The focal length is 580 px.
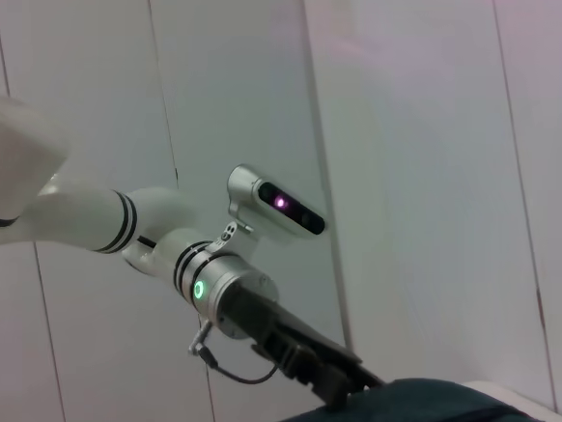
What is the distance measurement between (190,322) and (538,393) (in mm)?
754

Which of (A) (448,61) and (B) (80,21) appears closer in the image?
(A) (448,61)

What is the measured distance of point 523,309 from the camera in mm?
686

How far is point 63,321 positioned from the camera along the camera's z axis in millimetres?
1218

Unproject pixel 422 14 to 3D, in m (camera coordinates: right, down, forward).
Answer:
(0.186, -0.260, 0.776)

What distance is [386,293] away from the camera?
104.7 cm

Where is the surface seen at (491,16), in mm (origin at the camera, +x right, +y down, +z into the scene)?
(230, -213, 648)

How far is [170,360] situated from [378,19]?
811 millimetres

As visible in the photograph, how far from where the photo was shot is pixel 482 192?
0.722 m

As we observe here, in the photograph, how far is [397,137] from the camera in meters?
0.905

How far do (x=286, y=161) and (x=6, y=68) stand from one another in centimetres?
57.7

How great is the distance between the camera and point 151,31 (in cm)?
117.2

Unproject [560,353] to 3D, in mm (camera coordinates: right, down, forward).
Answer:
(300, 154, 638)

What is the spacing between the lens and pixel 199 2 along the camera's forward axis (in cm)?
118.5

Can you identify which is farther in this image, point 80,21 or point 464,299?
point 80,21

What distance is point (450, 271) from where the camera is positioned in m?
0.824

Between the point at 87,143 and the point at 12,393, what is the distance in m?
0.543

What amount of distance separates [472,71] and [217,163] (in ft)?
2.078

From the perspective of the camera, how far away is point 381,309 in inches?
42.59

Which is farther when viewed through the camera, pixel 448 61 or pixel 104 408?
pixel 104 408

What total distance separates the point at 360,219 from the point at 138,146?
47.1 centimetres
